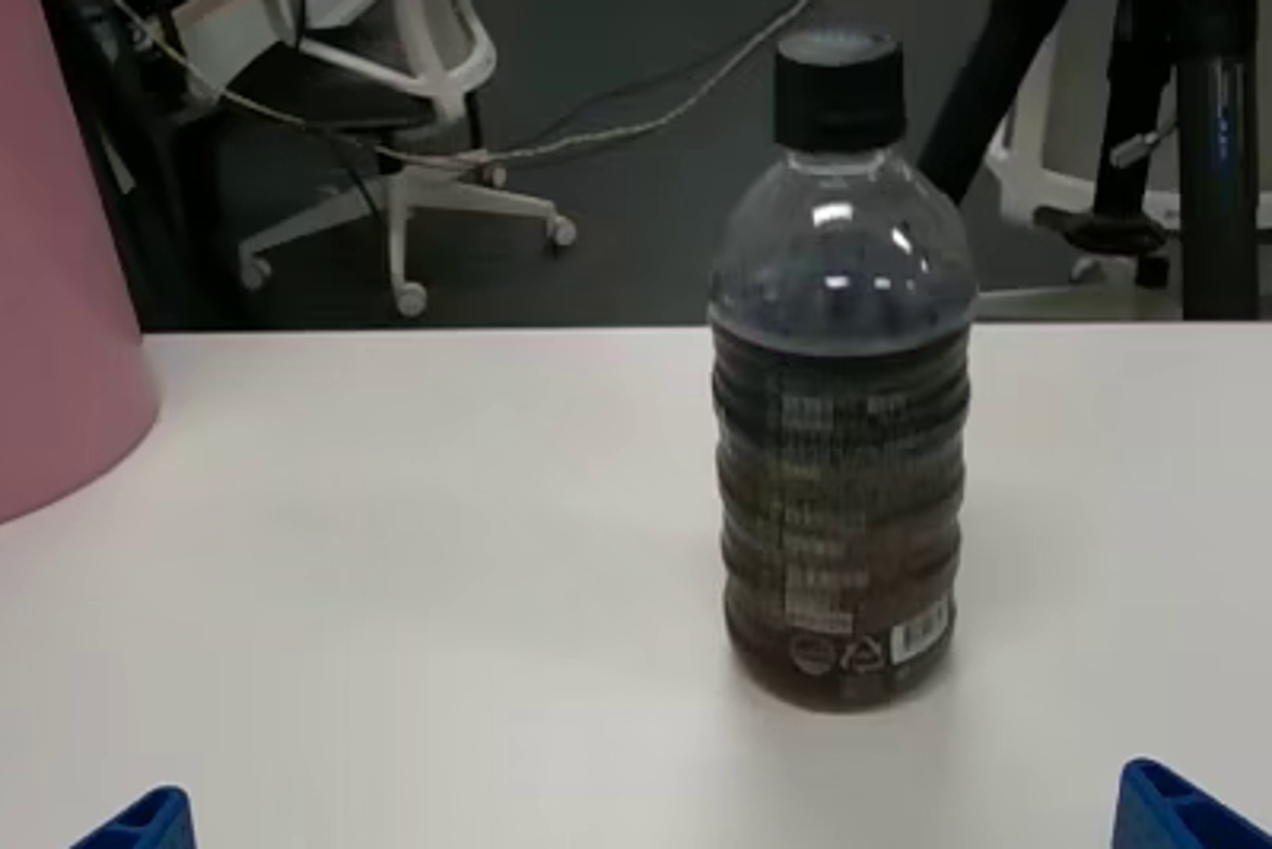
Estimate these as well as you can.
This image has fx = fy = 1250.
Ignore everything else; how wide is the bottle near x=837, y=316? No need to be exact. 6cm.
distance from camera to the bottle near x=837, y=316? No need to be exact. 29cm.
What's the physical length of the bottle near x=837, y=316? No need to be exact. 18cm.
